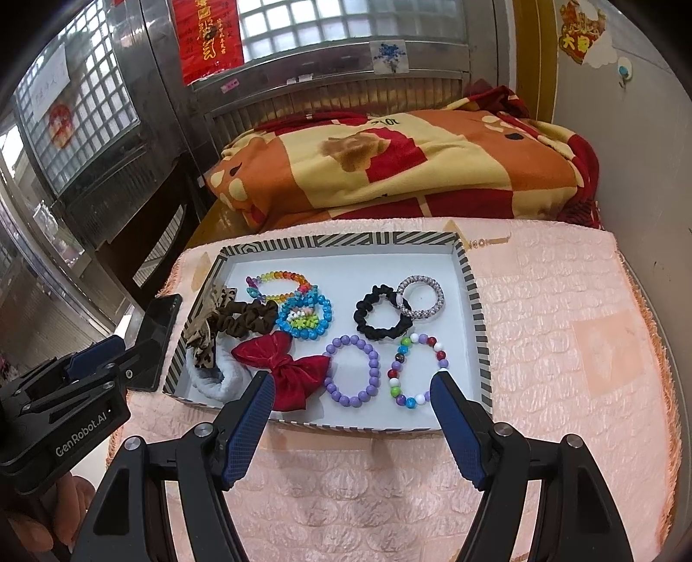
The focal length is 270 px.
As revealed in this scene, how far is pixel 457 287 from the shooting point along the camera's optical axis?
0.294m

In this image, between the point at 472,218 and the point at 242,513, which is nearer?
the point at 242,513

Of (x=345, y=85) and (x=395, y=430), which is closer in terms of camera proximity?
(x=395, y=430)

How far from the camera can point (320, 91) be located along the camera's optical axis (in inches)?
17.69

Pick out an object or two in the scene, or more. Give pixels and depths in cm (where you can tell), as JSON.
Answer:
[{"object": "silver bracelet", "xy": [421, 298]}, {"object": "black scrunchie", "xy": [380, 314], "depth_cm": 28.9}, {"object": "brown scrunchie", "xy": [248, 318], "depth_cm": 28.5}, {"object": "red bow", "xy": [286, 366], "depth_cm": 24.8}, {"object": "blue bead bracelet", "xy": [305, 318]}, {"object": "purple bead bracelet", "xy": [352, 372]}]

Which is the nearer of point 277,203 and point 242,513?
point 242,513

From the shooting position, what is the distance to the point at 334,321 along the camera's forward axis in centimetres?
29.3

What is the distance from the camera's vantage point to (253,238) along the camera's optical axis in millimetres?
377

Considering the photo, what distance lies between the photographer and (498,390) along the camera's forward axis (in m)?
0.222

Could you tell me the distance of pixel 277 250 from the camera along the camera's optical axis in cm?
35.4

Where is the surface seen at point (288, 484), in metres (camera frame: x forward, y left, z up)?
(0.199, 0.055, -0.162)

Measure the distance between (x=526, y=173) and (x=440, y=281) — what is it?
0.199 metres

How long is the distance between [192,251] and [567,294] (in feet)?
1.879

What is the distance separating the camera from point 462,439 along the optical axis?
0.077 metres

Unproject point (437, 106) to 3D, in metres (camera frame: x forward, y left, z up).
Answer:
(0.471, -0.207, 0.469)

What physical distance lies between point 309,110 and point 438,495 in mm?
708

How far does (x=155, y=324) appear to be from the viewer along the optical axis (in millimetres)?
327

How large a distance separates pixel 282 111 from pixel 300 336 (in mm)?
540
